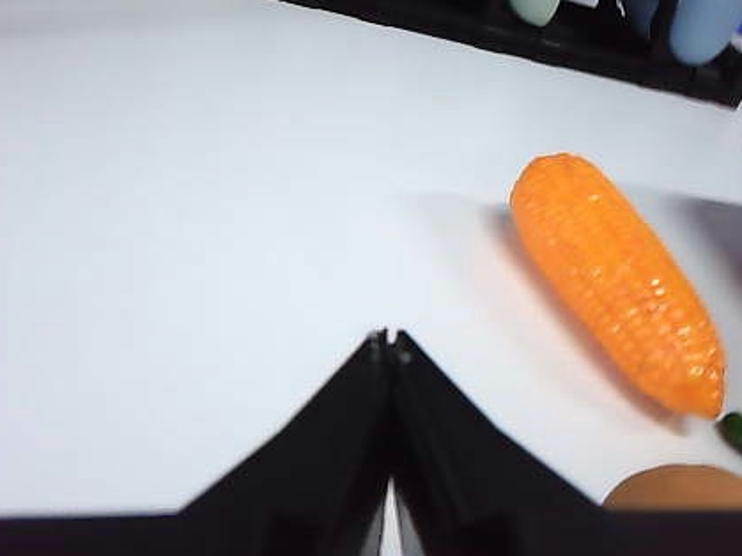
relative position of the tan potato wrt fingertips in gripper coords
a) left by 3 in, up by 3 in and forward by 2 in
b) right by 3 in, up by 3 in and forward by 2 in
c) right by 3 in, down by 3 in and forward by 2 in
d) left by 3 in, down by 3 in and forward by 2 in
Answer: c) right by 3 in, down by 3 in and forward by 2 in
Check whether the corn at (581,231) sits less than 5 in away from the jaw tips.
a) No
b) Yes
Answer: a) No
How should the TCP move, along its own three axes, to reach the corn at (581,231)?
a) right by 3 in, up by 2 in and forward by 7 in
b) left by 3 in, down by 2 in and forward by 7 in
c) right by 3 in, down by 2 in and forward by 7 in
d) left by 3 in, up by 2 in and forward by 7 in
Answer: c) right by 3 in, down by 2 in and forward by 7 in
